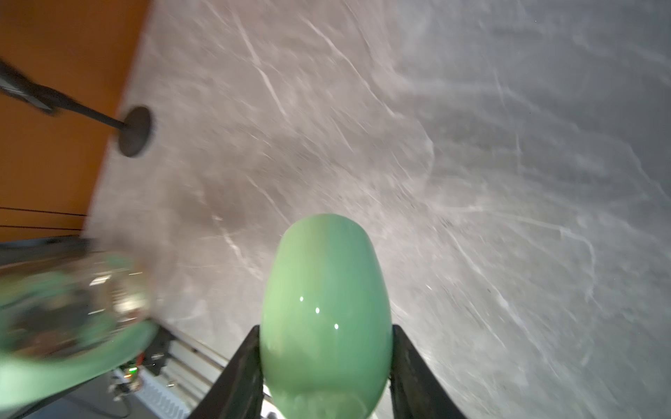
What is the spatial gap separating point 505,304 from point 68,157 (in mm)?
885

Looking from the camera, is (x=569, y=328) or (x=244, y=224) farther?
(x=244, y=224)

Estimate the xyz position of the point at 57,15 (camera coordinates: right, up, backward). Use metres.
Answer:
(-0.571, 0.372, -0.494)

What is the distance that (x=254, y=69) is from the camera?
17.92 inches

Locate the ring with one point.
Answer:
(73, 363)

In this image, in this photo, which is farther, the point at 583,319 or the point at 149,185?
the point at 149,185

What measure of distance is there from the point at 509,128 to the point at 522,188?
0.07 m

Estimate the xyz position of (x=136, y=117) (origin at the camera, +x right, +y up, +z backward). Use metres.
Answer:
(-0.444, 0.188, -0.543)

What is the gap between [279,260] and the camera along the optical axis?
95mm

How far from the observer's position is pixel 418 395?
0.07m

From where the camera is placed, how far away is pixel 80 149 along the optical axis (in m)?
0.56

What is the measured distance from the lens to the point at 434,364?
28.4 centimetres

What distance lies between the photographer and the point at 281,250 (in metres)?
0.10

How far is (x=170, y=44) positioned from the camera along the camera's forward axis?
1.847ft

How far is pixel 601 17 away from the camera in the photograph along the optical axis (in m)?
0.28

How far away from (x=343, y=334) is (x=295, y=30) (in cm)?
49.9

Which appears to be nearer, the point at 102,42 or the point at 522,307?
the point at 522,307

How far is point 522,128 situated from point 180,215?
57.2 centimetres
